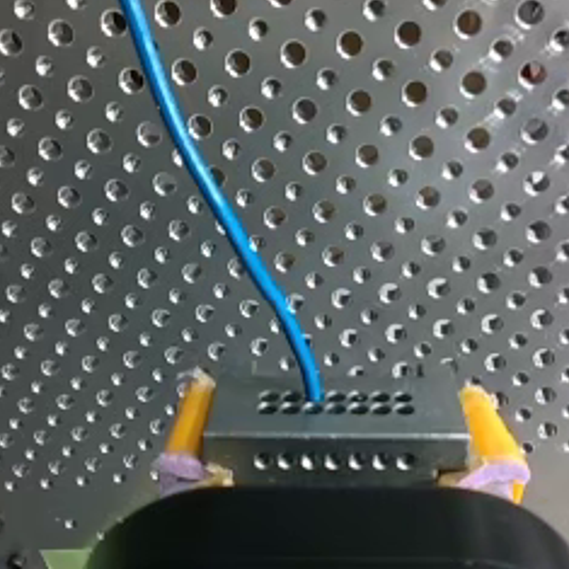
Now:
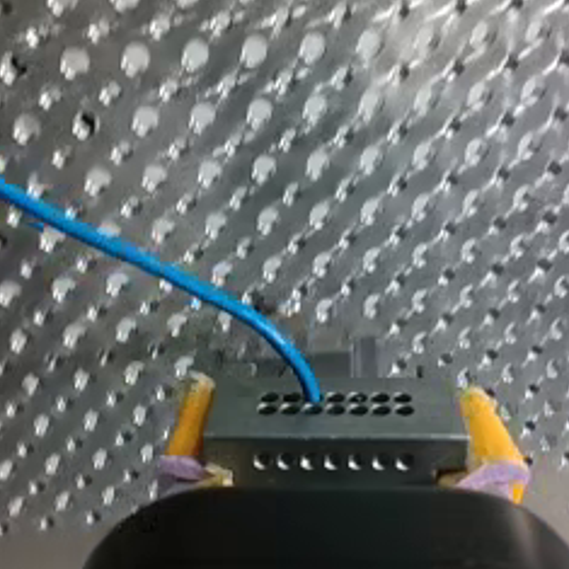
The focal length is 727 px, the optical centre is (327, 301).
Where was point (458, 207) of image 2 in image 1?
out of view
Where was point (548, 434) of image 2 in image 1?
out of view
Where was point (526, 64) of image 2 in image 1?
out of view
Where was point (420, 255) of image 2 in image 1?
out of view
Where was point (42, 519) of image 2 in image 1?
out of view
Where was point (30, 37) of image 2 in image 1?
out of view
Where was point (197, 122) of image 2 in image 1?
out of view
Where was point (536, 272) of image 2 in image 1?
out of view
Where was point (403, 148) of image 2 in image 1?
out of view
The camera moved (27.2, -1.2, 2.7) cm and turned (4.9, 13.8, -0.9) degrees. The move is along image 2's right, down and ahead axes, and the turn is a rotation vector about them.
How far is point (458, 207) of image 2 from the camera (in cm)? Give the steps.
In image 1: out of view, so can't triangulate
Depth ≈ 28.4 cm
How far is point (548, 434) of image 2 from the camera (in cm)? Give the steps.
In image 1: out of view, so can't triangulate
Depth ≈ 34.0 cm
